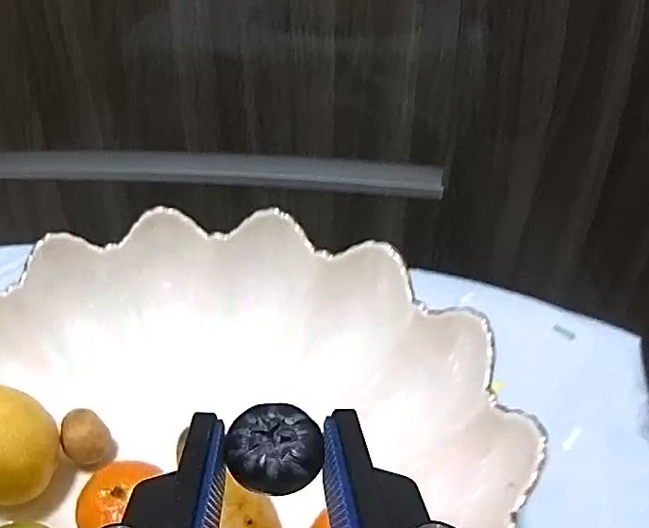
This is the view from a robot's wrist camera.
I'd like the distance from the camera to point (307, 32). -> 51.0 cm
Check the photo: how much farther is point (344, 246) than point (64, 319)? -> 37.1 cm
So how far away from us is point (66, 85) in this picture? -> 55.9 cm
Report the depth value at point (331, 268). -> 29.3 cm
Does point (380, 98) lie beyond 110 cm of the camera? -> Nope
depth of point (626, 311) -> 66.9 cm
